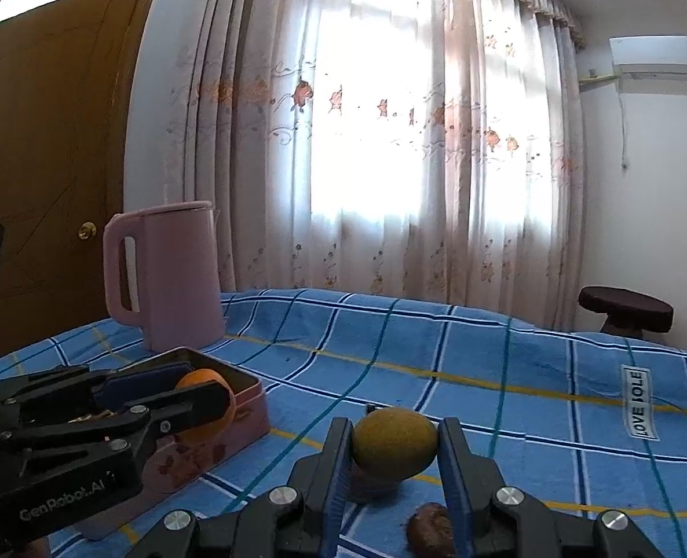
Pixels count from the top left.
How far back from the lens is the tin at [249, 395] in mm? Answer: The depth of the tin at [249, 395] is 273 mm.
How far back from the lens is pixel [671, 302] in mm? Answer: The depth of pixel [671, 302] is 1549 mm.
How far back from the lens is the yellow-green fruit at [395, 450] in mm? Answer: The depth of the yellow-green fruit at [395, 450] is 97 mm.
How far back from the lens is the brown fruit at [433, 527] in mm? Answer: The depth of the brown fruit at [433, 527] is 151 mm.
